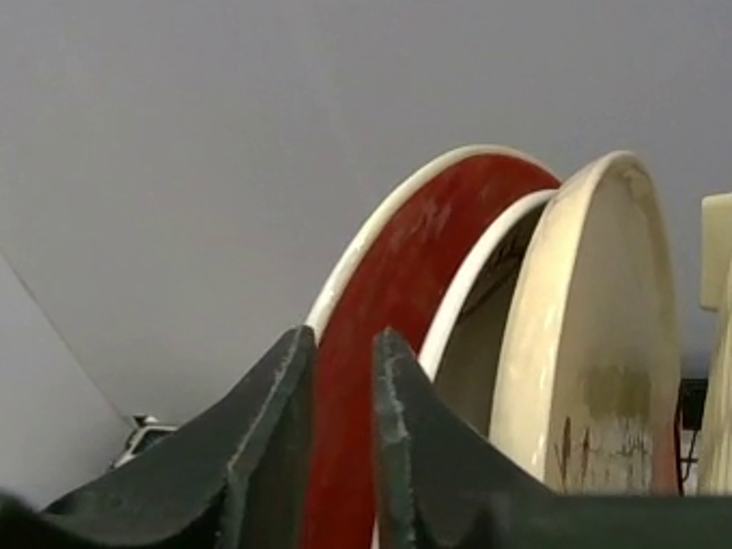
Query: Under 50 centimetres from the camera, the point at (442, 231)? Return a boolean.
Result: True
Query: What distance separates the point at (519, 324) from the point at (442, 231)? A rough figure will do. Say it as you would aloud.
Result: Five centimetres.
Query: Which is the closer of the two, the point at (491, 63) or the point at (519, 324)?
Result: The point at (519, 324).
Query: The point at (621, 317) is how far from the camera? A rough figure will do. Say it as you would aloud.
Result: Twenty-four centimetres.
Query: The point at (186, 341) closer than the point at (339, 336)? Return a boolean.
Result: False
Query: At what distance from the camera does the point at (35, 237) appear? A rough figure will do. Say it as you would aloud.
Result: Seventy-six centimetres.
